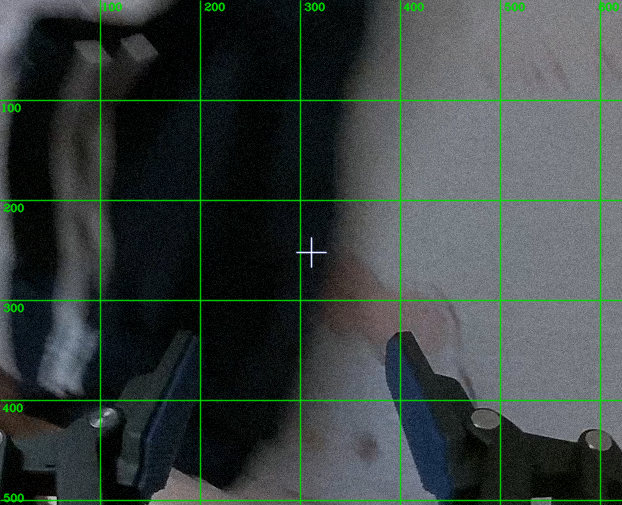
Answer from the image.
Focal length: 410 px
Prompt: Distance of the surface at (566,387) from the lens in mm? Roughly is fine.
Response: 134 millimetres

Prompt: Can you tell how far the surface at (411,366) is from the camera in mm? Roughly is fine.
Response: 101 millimetres

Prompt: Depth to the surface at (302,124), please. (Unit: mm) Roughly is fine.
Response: 177 millimetres

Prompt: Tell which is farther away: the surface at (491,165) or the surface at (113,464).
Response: the surface at (491,165)

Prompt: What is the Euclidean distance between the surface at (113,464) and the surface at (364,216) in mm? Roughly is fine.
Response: 133 millimetres

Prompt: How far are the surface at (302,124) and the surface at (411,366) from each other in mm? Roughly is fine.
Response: 119 millimetres

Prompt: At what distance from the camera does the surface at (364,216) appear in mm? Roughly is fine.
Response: 170 millimetres

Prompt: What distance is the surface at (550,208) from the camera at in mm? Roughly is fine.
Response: 146 millimetres

